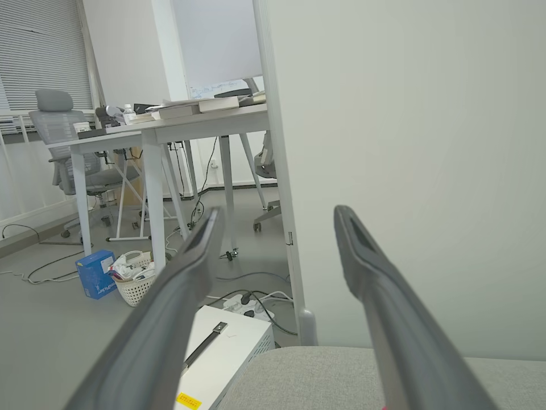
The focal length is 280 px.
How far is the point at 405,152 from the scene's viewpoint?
1.663ft

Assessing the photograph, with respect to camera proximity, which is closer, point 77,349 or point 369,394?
point 369,394

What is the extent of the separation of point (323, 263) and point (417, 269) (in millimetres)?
192

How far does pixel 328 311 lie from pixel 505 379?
1.240 feet

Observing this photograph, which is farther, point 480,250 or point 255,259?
point 255,259

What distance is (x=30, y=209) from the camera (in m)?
2.324

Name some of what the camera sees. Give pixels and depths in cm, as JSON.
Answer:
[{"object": "black handle", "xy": [207, 343], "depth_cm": 73.5}, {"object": "basket", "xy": [134, 286], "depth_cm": 121.0}]

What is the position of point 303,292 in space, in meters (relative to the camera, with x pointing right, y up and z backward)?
(0.075, -0.217, -0.693)

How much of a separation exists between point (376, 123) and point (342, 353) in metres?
0.396

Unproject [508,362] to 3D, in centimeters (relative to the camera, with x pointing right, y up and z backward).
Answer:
(32.2, -21.5, -37.5)

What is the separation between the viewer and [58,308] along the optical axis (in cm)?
130.0

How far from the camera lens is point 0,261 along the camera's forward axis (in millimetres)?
1976

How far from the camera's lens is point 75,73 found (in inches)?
102.51

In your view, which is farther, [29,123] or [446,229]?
[29,123]

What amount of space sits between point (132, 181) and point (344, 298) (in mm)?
2100

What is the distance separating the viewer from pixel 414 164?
20.00 inches

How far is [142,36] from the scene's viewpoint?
8.012 feet

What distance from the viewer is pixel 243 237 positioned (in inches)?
73.52
